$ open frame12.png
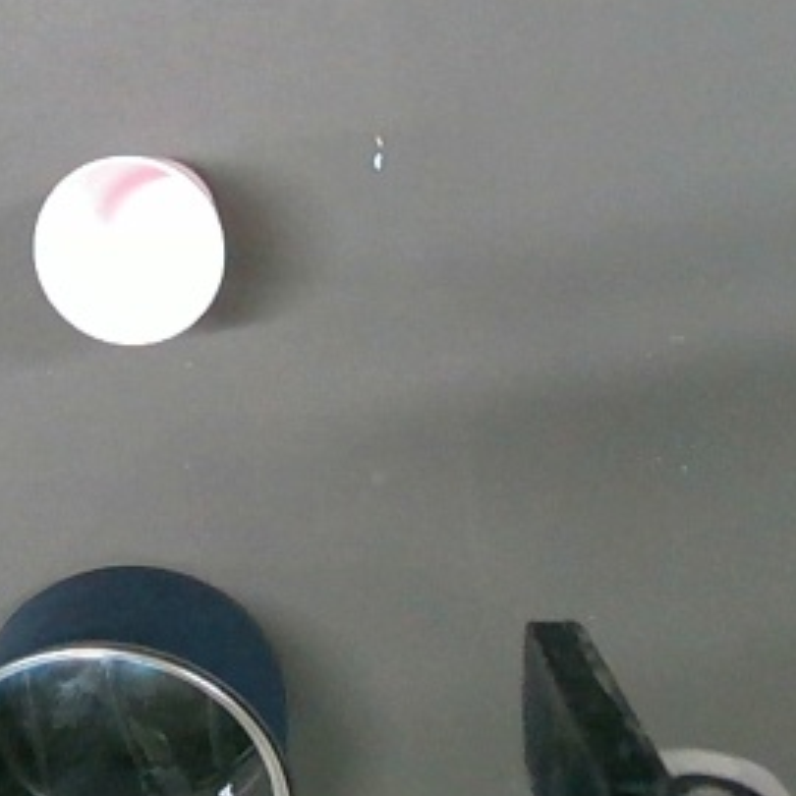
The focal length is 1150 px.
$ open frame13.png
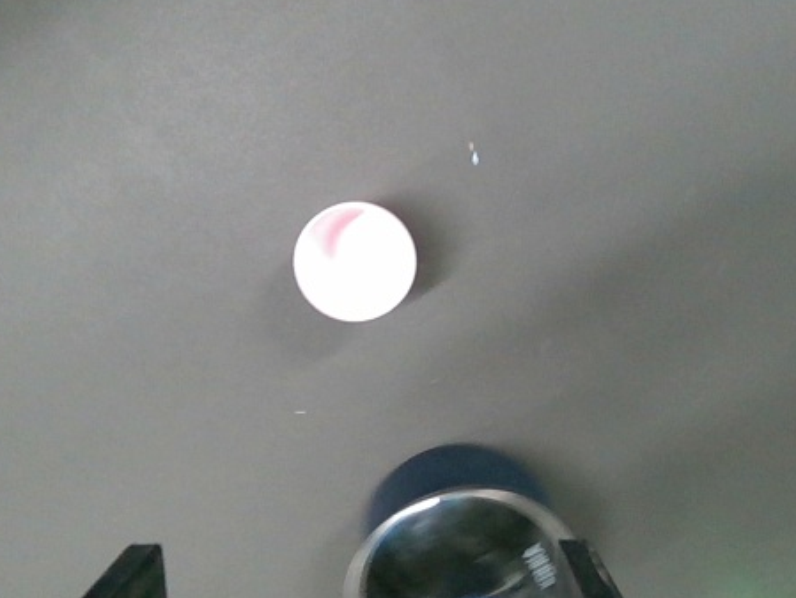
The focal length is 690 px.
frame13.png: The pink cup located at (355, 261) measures 0.083 metres across.
